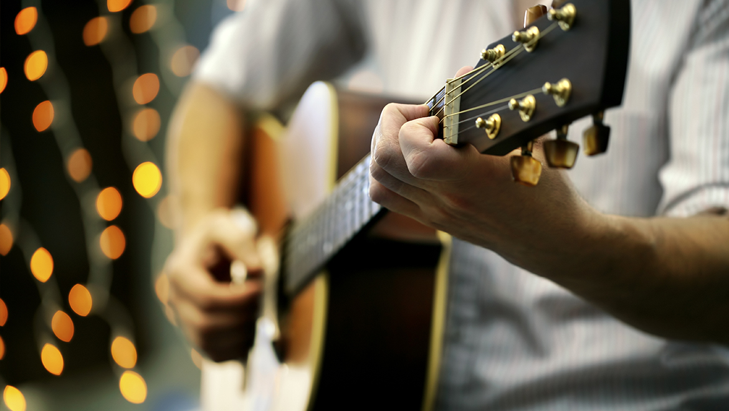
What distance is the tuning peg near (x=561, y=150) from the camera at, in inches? 11 in
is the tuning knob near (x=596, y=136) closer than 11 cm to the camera nope
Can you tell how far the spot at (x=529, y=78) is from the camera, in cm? 30 cm
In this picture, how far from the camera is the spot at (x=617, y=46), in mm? 258 mm
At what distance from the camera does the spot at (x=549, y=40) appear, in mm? 293 mm
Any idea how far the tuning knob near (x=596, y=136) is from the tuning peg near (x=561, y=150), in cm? 2 cm
